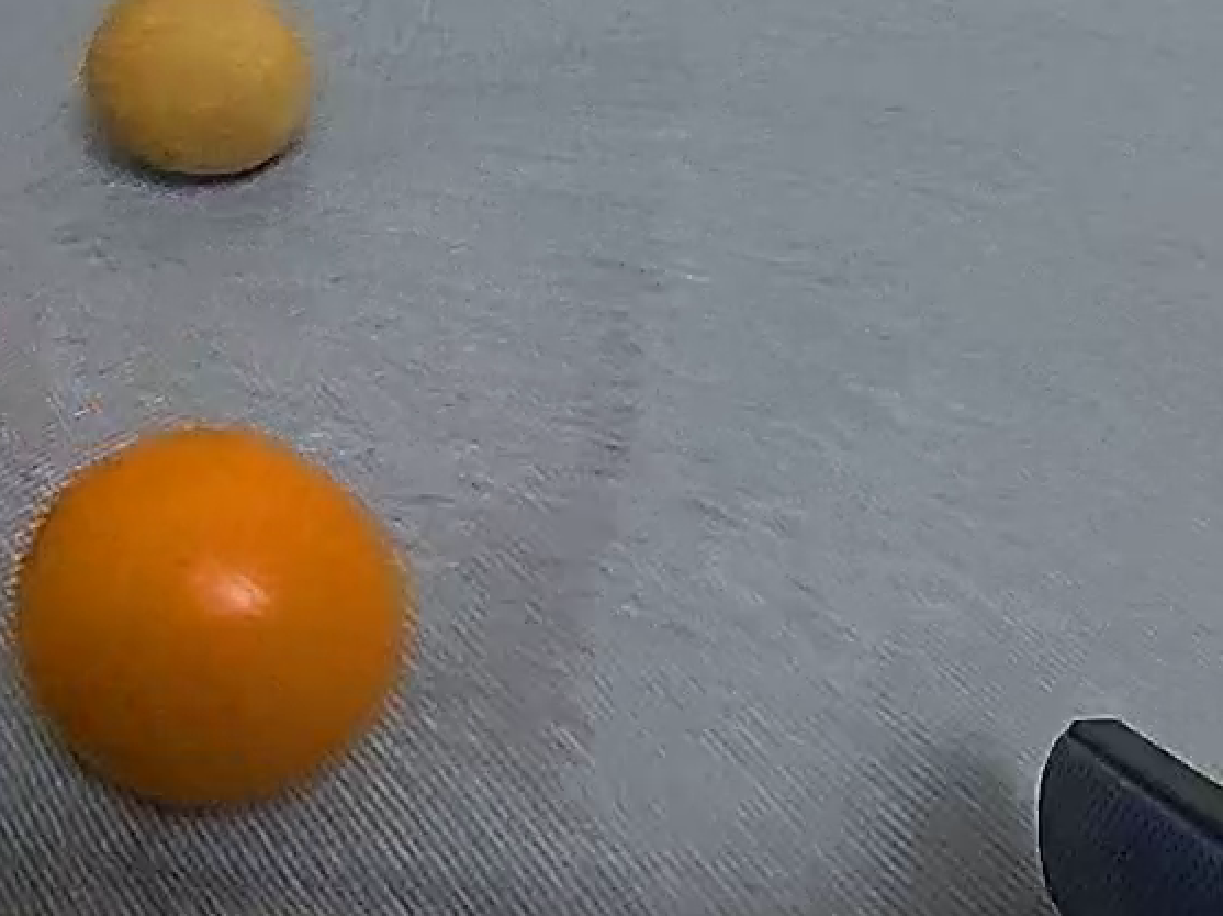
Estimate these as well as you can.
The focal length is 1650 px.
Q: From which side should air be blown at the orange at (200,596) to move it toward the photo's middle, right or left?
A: left
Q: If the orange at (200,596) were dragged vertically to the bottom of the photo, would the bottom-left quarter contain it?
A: yes
